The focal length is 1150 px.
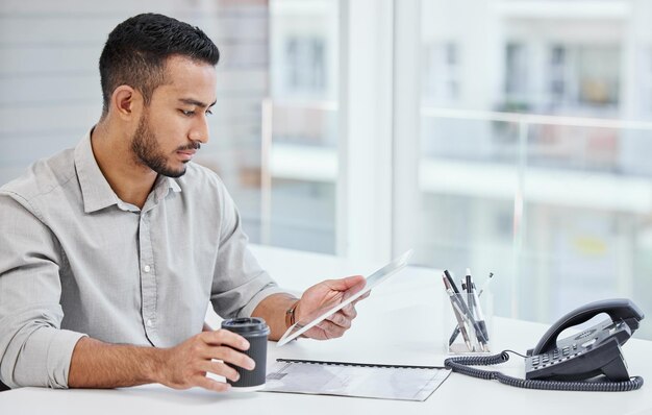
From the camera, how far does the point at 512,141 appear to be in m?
4.64

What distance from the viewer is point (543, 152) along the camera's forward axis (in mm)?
14508

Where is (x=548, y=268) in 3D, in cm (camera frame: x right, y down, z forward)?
(125, 34, 645)

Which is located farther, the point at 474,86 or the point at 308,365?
the point at 474,86

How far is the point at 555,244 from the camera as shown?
414 inches

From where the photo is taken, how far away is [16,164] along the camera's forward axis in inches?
148

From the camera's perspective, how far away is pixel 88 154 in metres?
2.11

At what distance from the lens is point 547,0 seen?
17750mm

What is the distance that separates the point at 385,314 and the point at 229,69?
7.55ft

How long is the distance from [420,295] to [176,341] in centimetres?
64

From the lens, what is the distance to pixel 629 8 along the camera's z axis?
17.6 meters

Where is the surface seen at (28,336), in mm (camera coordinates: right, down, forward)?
(-484, 209, 1864)

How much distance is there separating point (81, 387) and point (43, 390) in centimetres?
6

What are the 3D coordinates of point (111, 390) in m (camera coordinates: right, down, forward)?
(-0.35, 0.29, 1.85)

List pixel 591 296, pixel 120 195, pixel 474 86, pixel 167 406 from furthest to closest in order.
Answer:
pixel 474 86 > pixel 591 296 > pixel 120 195 > pixel 167 406

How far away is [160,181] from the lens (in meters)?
2.19

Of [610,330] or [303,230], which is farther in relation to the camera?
[303,230]

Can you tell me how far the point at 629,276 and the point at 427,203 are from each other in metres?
1.55

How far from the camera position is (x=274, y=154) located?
1461cm

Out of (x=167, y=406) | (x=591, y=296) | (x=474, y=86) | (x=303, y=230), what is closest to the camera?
(x=167, y=406)

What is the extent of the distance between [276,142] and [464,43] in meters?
3.75

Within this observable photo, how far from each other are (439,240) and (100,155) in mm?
4541

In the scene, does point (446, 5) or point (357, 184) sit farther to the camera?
point (446, 5)
